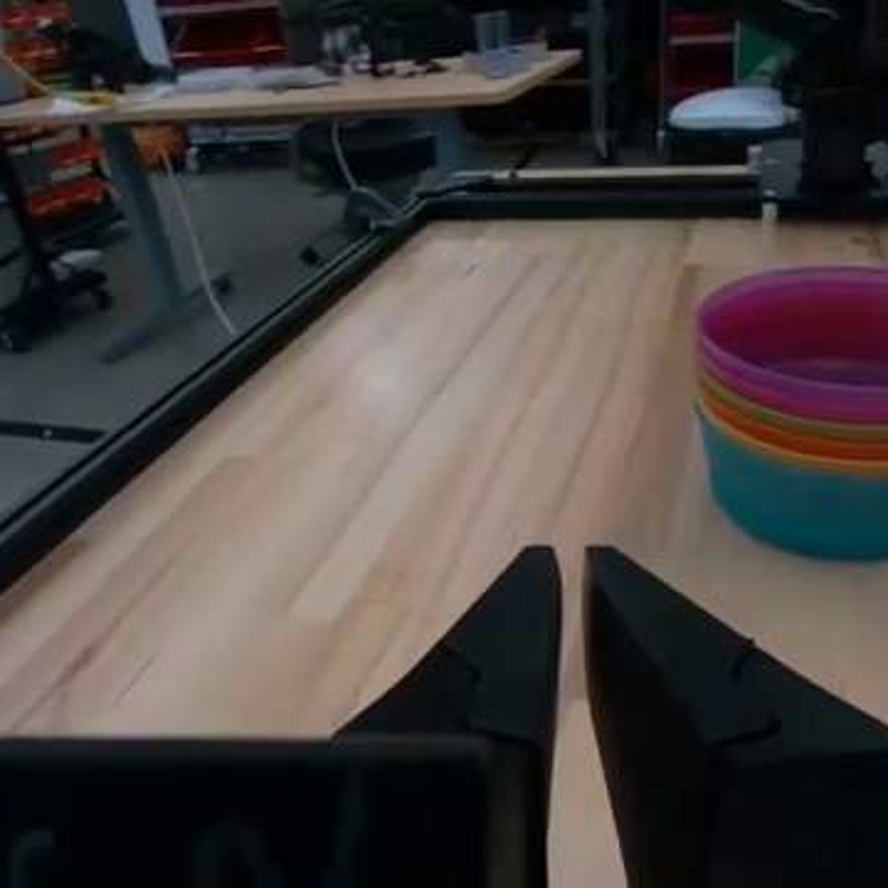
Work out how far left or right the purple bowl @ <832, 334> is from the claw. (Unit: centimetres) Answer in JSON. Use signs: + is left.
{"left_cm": -13.3}
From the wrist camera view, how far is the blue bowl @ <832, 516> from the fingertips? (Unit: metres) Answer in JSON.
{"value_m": 0.219}
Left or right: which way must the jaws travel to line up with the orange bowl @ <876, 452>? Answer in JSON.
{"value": "right"}
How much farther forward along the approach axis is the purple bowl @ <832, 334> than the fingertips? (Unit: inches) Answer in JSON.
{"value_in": 10.2}
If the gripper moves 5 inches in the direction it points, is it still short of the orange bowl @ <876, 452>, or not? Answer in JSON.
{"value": true}
